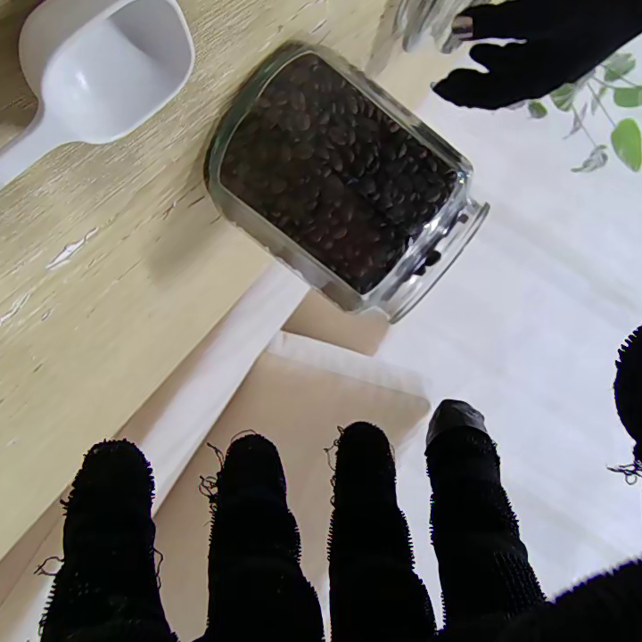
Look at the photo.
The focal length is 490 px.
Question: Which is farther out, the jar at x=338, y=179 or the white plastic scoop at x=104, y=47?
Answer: the jar

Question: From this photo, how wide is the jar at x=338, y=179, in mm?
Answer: 141 mm

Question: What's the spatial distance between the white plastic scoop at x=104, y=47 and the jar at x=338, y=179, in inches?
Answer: 5.0 in

